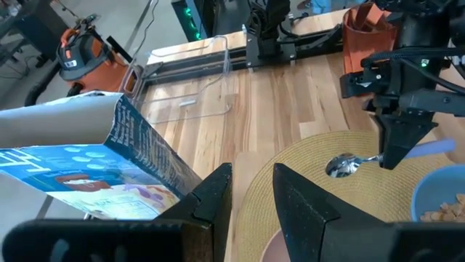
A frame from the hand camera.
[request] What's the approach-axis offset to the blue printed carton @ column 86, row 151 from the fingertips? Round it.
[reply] 11 cm
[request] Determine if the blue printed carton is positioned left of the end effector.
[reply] Yep
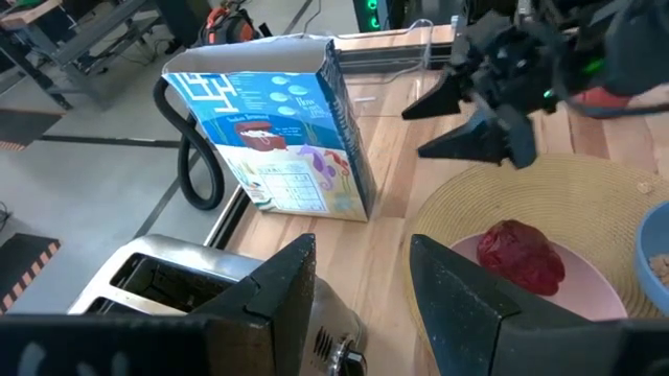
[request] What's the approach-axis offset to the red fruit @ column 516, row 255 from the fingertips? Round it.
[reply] 21 cm
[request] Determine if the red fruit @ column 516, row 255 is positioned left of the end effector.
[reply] Nope
